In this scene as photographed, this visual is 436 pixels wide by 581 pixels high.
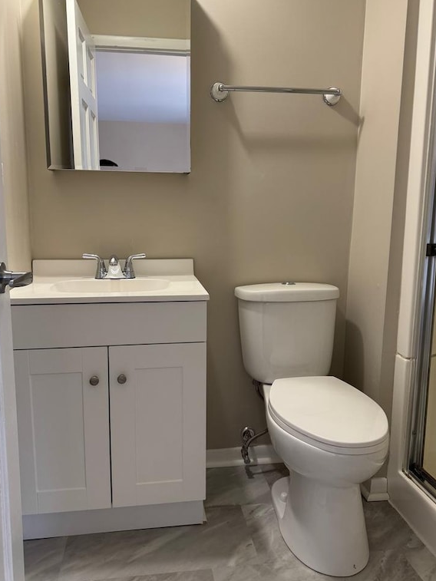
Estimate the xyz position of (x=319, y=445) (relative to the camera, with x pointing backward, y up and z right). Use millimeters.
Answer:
(-1355, -430, 282)

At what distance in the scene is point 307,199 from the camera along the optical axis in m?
1.95

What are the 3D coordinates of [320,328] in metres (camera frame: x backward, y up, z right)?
(-1.82, -0.14, 0.38)

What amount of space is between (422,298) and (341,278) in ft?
1.32

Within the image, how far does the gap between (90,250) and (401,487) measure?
1.42 metres

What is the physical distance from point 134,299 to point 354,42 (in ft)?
4.32

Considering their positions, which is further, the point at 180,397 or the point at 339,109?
the point at 339,109

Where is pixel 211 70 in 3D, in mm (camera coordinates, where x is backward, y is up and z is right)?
(-1811, 818, -25)

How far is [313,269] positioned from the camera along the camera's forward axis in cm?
199

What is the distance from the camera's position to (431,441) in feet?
5.74

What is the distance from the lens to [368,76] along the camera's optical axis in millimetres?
1836

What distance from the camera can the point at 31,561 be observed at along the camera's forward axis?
149 centimetres

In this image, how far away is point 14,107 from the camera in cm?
160

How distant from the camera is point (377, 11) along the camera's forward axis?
177 centimetres

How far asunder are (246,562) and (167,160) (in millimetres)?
1378

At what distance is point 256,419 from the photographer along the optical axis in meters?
2.05

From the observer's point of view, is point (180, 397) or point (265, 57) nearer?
point (180, 397)

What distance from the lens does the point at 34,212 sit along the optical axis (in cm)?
178

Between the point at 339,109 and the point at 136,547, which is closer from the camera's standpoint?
the point at 136,547

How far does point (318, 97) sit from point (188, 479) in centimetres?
148

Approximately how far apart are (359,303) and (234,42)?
3.60 ft
